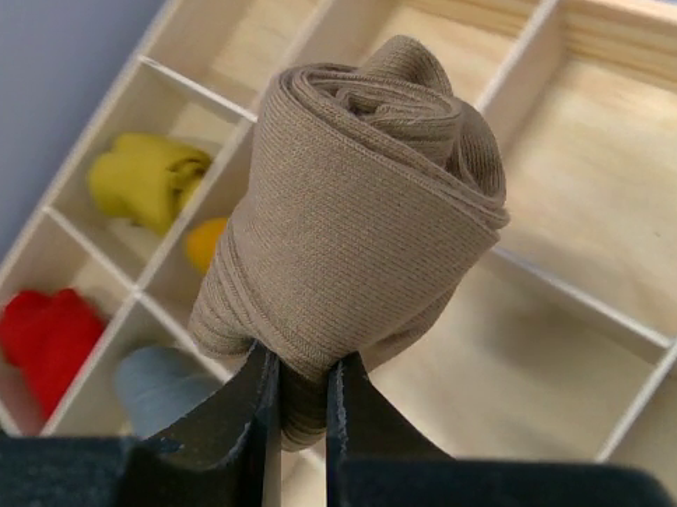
Operator: Please tell me the depth of the spot at pixel (223, 453) as seen from the camera. No need to be exact. Say it as you would aloud.
Robot: Seventy millimetres
Operator: How far does the camera sit from the spot at pixel (178, 303)? No need to be exact. Say it as you would aloud.
Robot: Two hundred ninety-three millimetres
Operator: Please give distance of the spot at pixel (295, 246) from the spot at pixel (176, 217). No need to be exact. Say it as you would aloud.
Robot: Two hundred four millimetres
Operator: Depth comparison between the spot at pixel (295, 246) and the spot at pixel (407, 373): which is farther?
Robot: The spot at pixel (407, 373)
